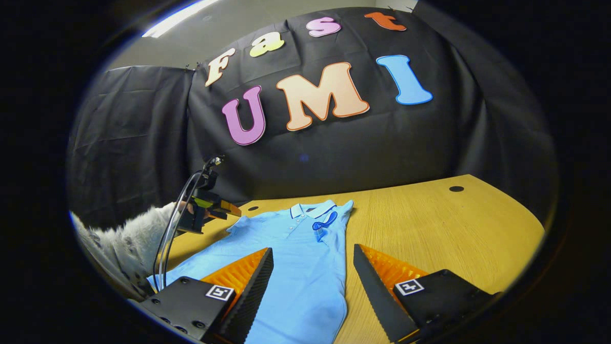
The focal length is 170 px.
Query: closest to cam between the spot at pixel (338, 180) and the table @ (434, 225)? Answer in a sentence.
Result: For the spot at pixel (338, 180) versus the table @ (434, 225), closer to the camera is the table @ (434, 225).
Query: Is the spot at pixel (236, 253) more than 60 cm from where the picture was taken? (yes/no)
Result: no
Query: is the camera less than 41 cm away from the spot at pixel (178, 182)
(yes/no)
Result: no
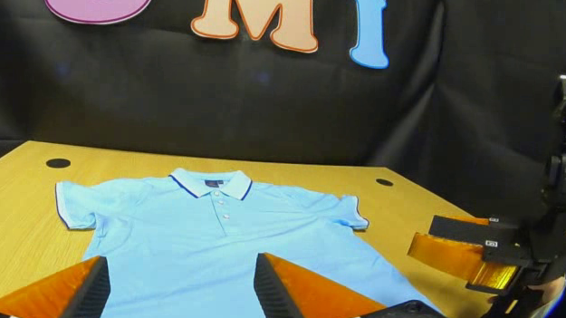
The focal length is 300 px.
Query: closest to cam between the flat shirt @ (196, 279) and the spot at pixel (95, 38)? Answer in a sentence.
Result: For the flat shirt @ (196, 279) versus the spot at pixel (95, 38), closer to the camera is the flat shirt @ (196, 279).
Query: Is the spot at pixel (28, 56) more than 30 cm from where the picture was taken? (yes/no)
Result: yes
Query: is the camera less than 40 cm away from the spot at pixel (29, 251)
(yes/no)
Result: yes
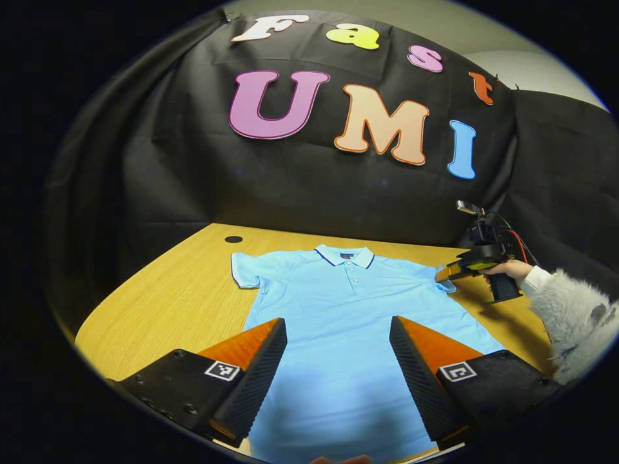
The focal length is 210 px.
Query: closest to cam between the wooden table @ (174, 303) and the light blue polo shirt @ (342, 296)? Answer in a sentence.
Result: For the wooden table @ (174, 303) versus the light blue polo shirt @ (342, 296), closer to the camera is the wooden table.
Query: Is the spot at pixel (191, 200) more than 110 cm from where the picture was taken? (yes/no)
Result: no
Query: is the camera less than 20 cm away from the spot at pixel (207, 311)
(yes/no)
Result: no
